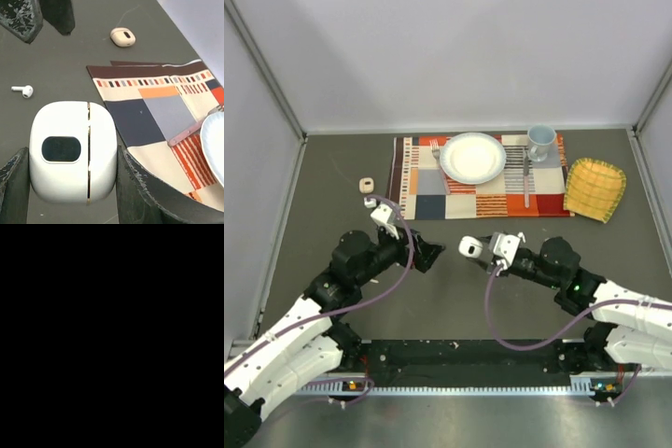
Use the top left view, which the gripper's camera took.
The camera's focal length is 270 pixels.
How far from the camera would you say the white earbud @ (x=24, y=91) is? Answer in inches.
16.1 in
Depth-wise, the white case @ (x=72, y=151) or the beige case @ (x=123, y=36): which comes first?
the white case
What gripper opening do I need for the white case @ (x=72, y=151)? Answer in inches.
1.7 in
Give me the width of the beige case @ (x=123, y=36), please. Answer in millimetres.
52 mm
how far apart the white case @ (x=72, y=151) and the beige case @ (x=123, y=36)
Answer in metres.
0.488 m
